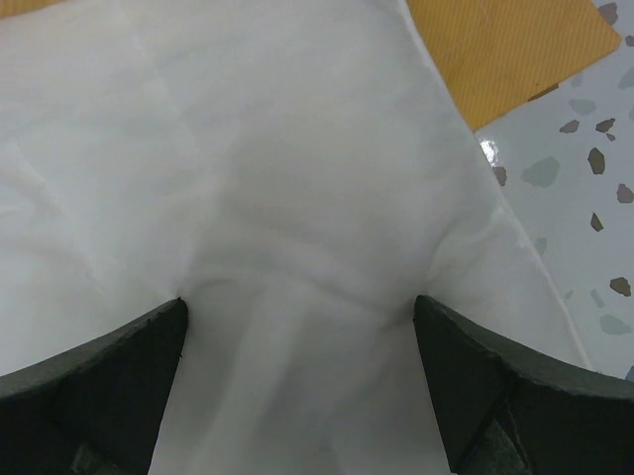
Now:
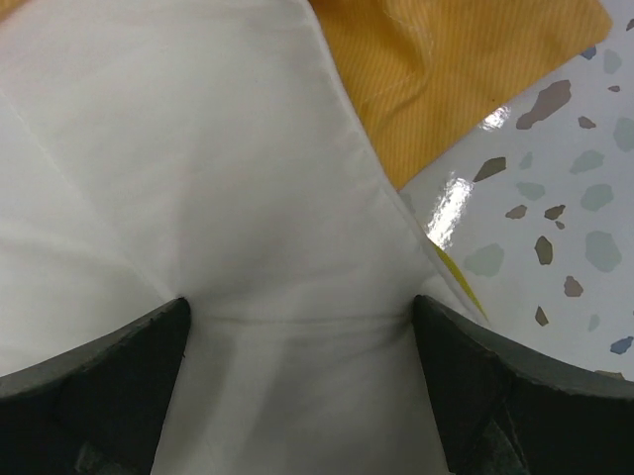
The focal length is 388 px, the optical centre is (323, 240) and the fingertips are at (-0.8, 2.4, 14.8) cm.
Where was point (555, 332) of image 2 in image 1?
[610, 237]
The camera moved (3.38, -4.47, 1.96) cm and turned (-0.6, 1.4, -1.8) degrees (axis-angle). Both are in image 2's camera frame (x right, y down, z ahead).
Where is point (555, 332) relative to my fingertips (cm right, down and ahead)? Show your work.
Same point in image 1: (610, 237)
Lens distortion: small
Corrected for the turn = (610, 237) rotated by (0.6, -1.4, 1.8) degrees = (596, 242)
Disparity in y = 242 − 332 = -90 px
Pixels from centre = 242 − 240 = 2 px
Depth = (focal length × move down − pixels from centre × move ahead) ÷ disparity = (388 × (-4.47) − 2 × 1.96) ÷ (-90) = (-1734.36 − 3.92) ÷ (-90) = -1738.28 ÷ (-90) = 19.3 cm
Right of the camera = (x − centre x) × depth ÷ focal length = (555 − 323) × 19.3 ÷ 388 = 11.5 cm
Down from the camera = (y − centre y) × depth ÷ focal length = (332 − 240) × 19.3 ÷ 388 = 4.6 cm
Offset = (right, down, depth) − fingertips = (11.5, 4.6, 19.3) − (-0.8, 2.4, 14.8) = (12.3, 2.2, 4.5) cm
Between the fingers? no
